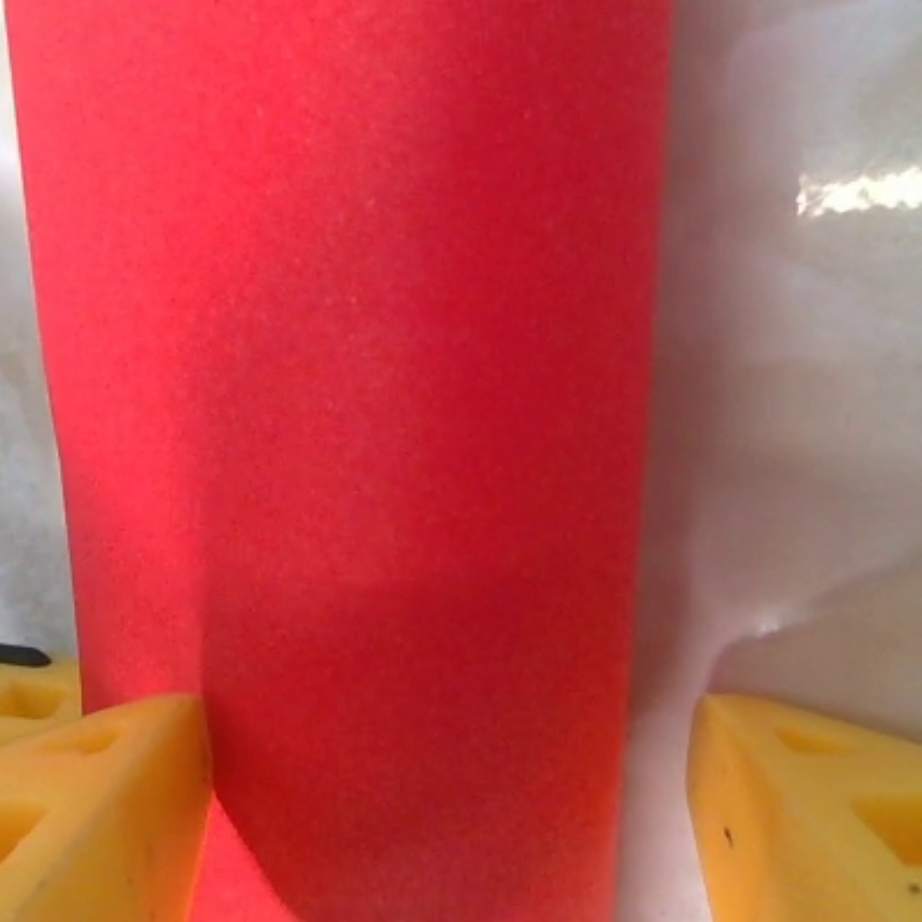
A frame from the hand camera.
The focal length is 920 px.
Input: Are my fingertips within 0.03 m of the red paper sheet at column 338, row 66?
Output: no
